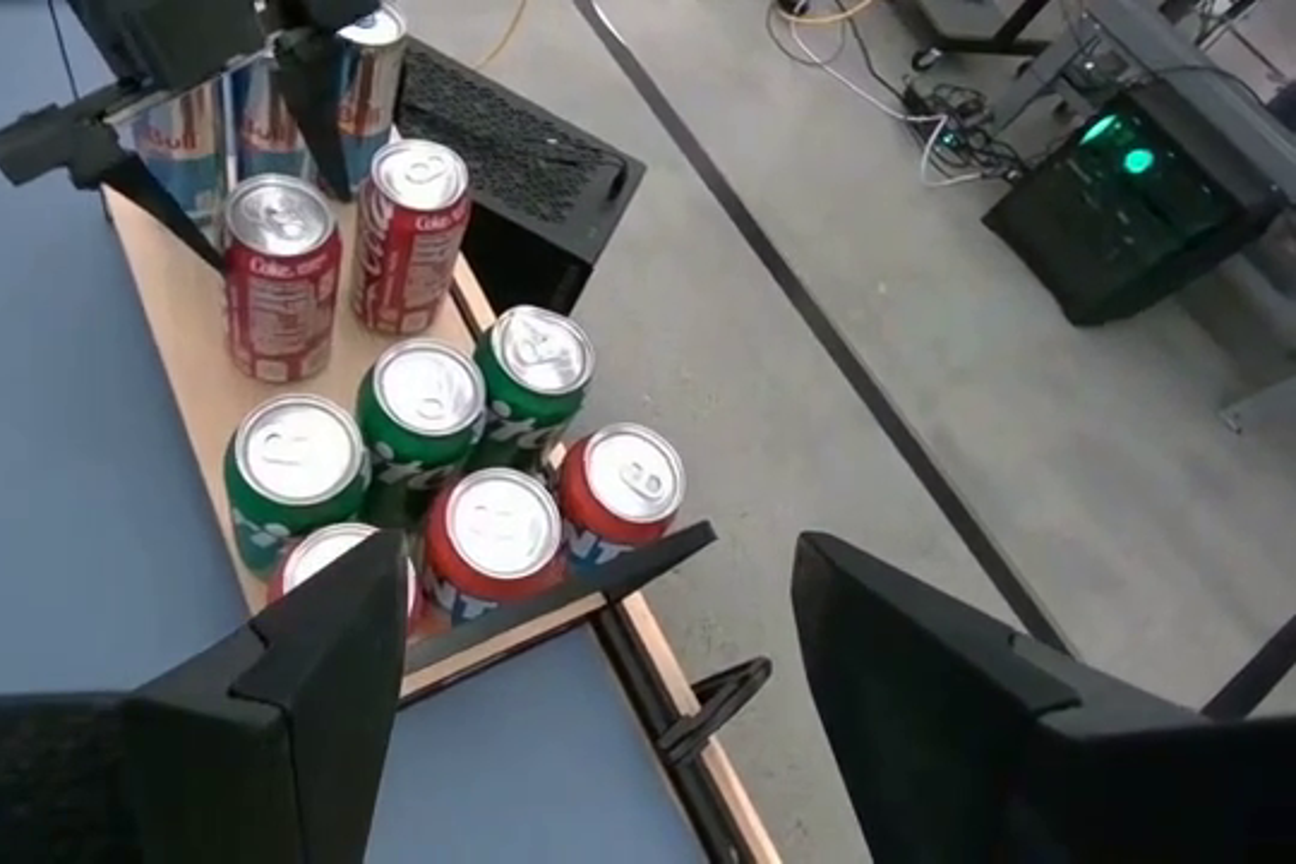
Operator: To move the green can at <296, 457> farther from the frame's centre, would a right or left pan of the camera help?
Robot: right
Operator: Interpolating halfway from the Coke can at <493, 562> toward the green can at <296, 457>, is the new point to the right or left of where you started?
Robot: left
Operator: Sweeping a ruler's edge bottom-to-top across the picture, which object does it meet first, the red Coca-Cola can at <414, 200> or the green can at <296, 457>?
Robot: the green can
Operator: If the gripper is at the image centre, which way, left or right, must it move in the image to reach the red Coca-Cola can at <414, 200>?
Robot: left
